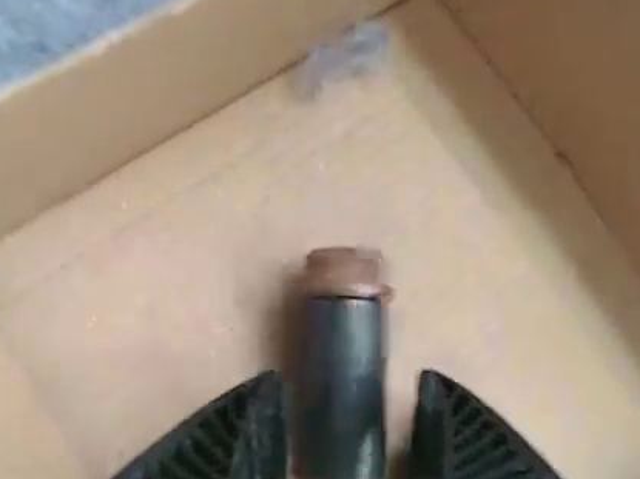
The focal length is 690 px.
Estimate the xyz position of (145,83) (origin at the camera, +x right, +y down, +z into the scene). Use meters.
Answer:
(-0.027, -0.024, 0.110)

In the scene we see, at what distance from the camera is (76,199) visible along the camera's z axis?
130 millimetres

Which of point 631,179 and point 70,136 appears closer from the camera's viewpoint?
point 70,136

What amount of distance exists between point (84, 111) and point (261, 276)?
0.046 m

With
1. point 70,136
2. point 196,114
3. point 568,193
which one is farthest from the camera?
point 568,193

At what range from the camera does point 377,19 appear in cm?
14.9

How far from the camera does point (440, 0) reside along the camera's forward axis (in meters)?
0.154

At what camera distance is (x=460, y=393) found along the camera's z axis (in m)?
0.115

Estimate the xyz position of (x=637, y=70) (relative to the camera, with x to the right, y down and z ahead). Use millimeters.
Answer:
(61, -32, 132)

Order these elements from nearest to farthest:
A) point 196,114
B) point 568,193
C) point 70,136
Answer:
1. point 70,136
2. point 196,114
3. point 568,193

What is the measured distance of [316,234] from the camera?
0.140 metres

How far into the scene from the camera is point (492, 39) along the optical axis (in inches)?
6.11

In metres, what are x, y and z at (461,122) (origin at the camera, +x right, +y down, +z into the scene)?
(0.031, -0.025, 0.150)

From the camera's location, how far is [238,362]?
0.132m

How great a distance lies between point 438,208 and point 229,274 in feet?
0.152

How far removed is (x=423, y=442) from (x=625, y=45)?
0.275 ft

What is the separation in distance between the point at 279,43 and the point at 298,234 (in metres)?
0.036

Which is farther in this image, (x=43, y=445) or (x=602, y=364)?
(x=602, y=364)

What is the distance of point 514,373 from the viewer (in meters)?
0.145

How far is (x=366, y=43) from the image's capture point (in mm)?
148

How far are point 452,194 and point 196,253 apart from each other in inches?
2.16

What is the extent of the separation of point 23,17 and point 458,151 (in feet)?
0.295
